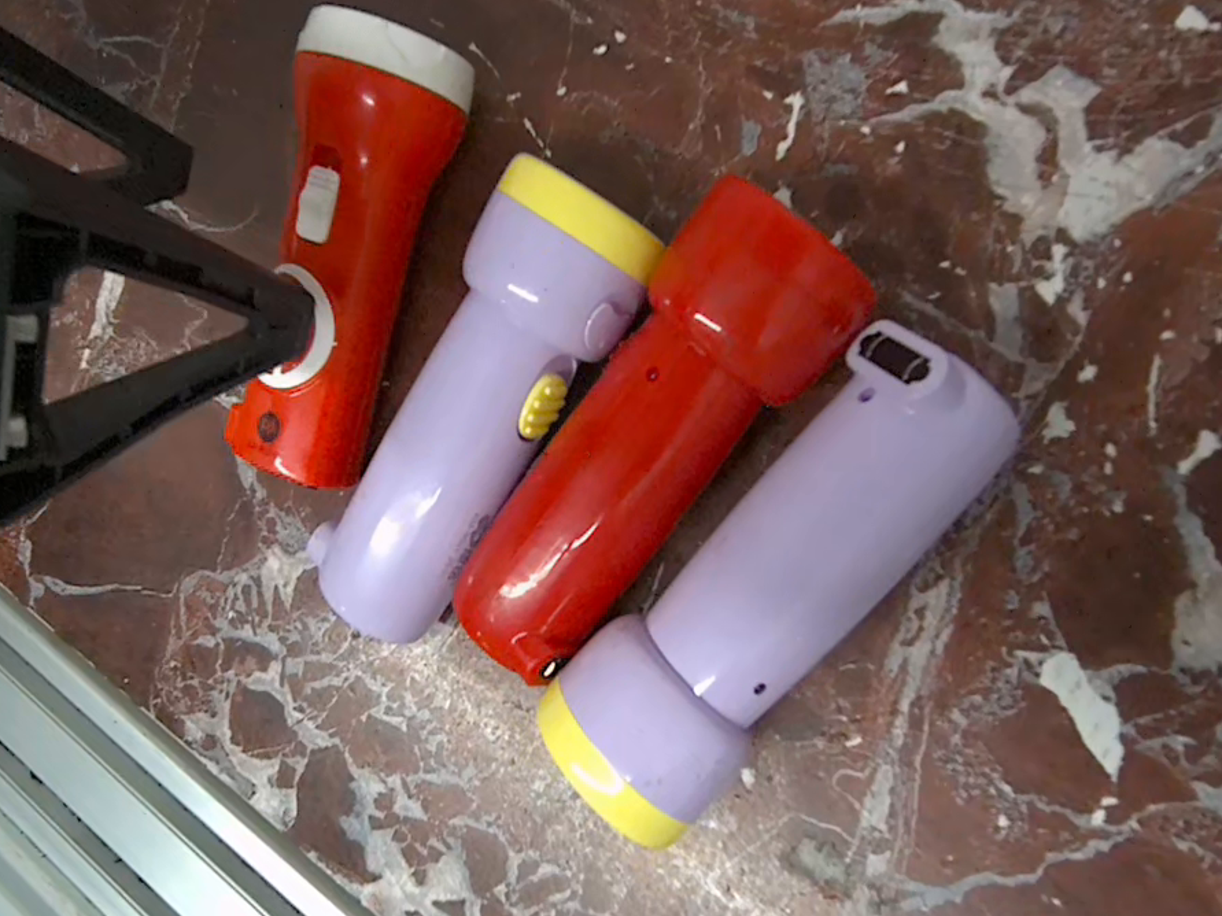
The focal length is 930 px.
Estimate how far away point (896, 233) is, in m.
0.23
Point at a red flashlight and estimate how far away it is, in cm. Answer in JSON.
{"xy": [760, 296], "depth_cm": 19.9}
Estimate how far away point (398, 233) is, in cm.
25.2
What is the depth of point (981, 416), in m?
0.19
